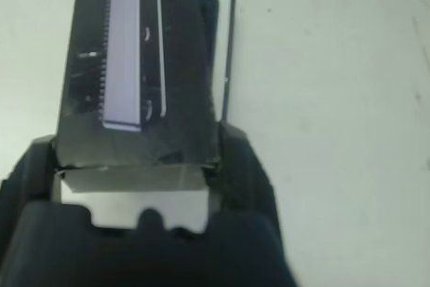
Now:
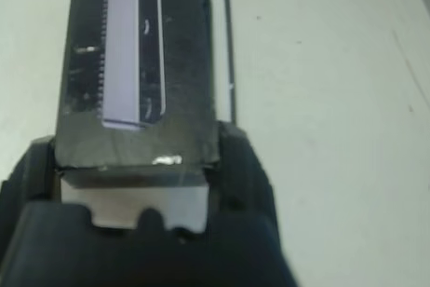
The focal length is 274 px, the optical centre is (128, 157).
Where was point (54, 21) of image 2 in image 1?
hidden
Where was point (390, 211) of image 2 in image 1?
[376, 191]
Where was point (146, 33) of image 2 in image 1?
[147, 39]
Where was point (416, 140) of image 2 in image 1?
[417, 126]
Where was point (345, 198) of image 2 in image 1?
[332, 177]
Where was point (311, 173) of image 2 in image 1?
[302, 155]
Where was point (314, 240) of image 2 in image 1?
[296, 212]
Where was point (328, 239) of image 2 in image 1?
[309, 211]
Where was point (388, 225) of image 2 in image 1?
[372, 203]
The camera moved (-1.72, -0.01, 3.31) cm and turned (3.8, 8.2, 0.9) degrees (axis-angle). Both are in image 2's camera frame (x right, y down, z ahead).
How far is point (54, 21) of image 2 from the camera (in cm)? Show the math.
Match in image 1: hidden, so can't triangulate
Depth ≈ 16.9 cm
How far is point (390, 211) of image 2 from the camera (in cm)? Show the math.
Match in image 1: (376, 191)
Lens distortion: small
Corrected for the turn = (376, 191) rotated by (-3.8, -8.2, -0.9) degrees = (315, 202)
Parallax in x = 315 − 390 = -75 px
Pixels from centre = 315 − 128 = 187 px
Depth = (focal length × move right − pixels from centre × move ahead) / parallax = (274 × (-1.72) − 187 × 3.31) / (-75) = (-471.28 − 618.97) / (-75) = -1090.25 / (-75) = 14.5 cm
